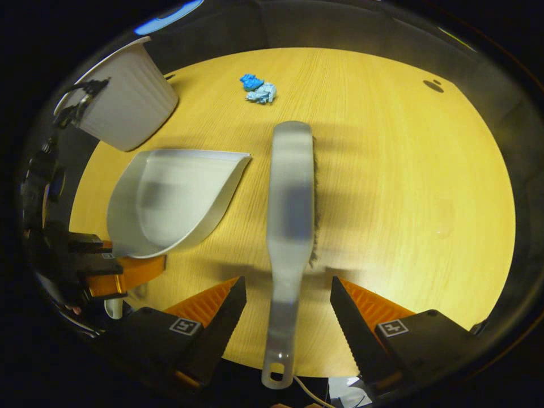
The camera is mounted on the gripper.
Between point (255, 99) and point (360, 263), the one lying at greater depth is point (255, 99).
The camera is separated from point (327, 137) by 0.204 m.
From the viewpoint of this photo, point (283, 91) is 0.243 m away.
